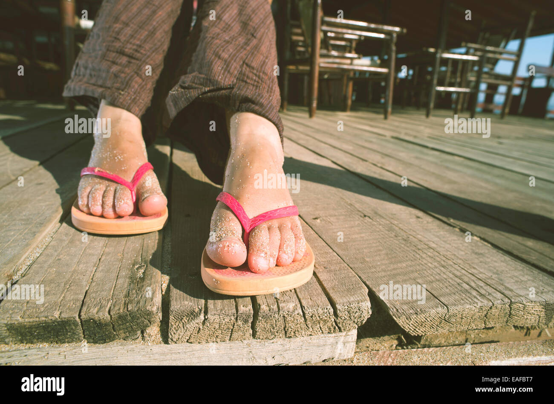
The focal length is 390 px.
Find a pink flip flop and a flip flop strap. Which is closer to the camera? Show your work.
Pink flip flop: at (243, 274), depth ≈ 33.9 cm
Flip flop strap: at (255, 219), depth ≈ 38.4 cm
Depths: 33.9 < 38.4
Answer: pink flip flop
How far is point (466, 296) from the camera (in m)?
0.36
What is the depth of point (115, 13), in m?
0.54
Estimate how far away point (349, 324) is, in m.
0.34
